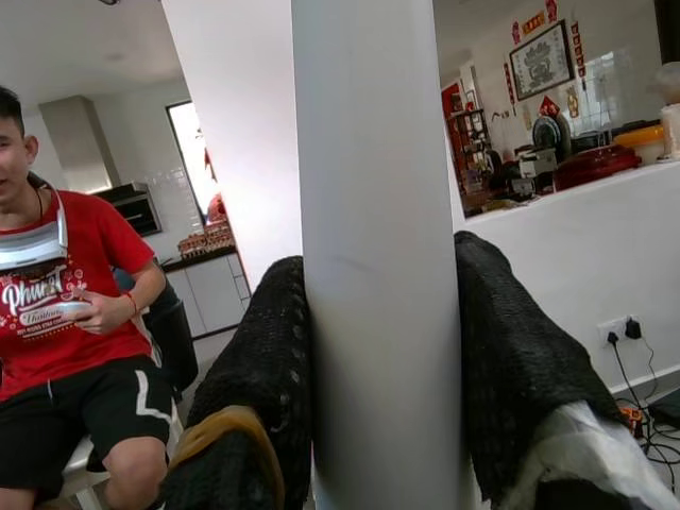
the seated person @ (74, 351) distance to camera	1045 mm
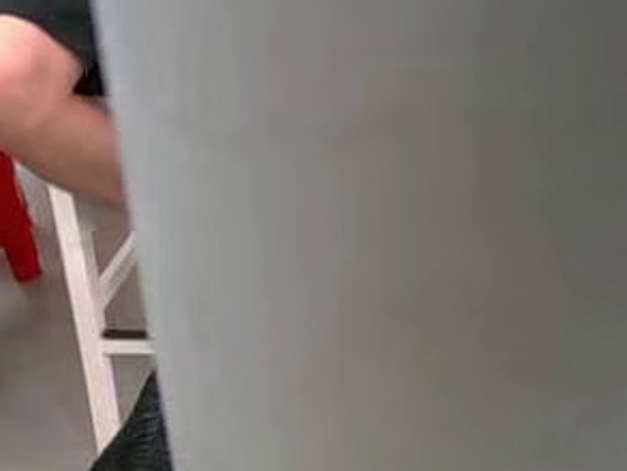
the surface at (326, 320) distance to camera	52 mm
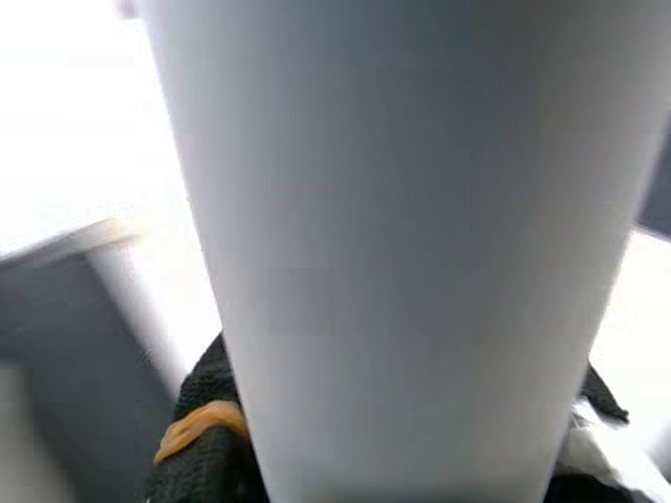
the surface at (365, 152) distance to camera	41 mm
